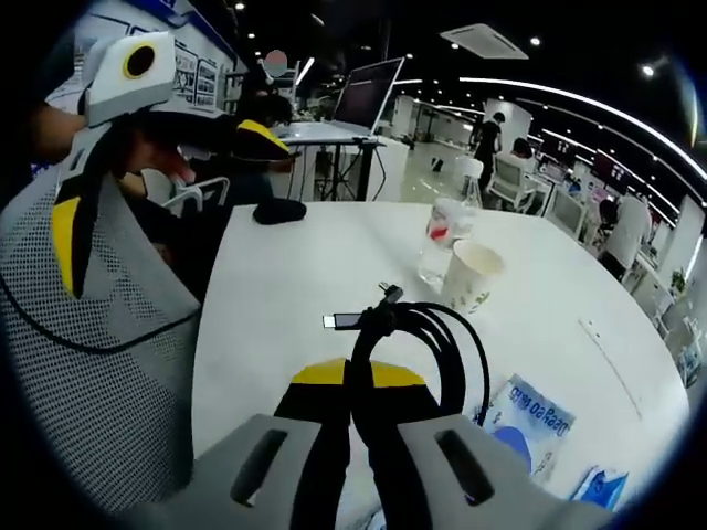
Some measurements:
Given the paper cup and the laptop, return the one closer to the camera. the paper cup
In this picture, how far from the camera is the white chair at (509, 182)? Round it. 227cm
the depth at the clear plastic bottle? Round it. 26cm
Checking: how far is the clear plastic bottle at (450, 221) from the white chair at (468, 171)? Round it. 7cm
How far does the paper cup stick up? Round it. 8cm
